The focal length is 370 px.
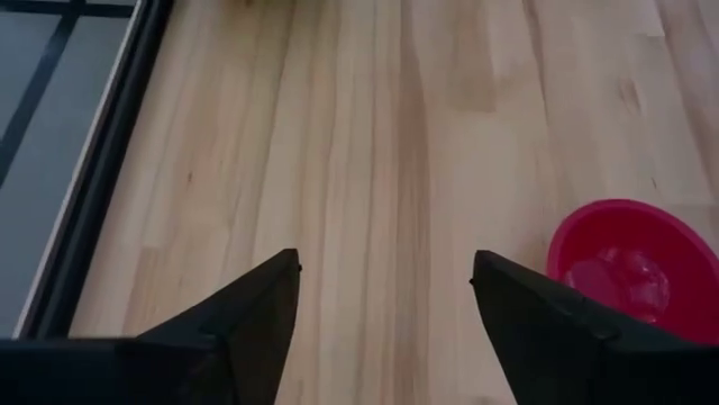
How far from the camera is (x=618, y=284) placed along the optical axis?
11.18 inches

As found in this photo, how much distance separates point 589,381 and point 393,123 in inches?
12.11

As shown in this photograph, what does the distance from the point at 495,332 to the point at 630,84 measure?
39.2 cm

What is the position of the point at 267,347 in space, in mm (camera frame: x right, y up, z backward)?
(-20, -30, -78)

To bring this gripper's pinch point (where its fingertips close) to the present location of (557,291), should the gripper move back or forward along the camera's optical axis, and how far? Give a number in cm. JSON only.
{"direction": "back", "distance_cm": 3.3}

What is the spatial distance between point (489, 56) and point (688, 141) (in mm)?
203

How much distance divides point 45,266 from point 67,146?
4.355ft

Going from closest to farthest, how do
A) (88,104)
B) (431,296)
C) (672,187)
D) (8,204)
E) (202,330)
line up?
1. (202,330)
2. (431,296)
3. (672,187)
4. (8,204)
5. (88,104)

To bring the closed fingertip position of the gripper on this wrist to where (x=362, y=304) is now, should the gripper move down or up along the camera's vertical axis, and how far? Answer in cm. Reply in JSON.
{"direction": "down", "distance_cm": 5.9}

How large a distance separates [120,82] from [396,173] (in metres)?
0.280

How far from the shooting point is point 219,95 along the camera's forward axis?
14.23 inches

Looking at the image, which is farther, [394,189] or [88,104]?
[88,104]

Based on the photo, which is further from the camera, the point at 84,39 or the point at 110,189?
the point at 84,39

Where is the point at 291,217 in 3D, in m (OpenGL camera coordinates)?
(-0.061, -0.010, -0.315)

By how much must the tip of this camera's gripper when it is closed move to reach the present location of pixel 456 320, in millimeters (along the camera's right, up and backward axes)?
(63, -70, -173)

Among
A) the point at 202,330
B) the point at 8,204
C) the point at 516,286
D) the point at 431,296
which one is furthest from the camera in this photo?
the point at 8,204

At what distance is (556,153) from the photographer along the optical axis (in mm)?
336

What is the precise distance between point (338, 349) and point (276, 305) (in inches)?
8.32

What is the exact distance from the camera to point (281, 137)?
13.52 inches

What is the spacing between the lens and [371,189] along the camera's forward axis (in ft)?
1.062

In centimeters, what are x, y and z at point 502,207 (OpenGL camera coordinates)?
(12.2, -0.1, -31.6)

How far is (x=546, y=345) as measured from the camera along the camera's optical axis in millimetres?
72

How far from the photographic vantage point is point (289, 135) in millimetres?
344

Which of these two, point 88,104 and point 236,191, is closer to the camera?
point 236,191

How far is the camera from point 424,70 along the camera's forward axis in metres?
0.372

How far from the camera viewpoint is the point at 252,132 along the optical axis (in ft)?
1.134

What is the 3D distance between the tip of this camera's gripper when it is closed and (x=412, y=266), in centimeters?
19.4
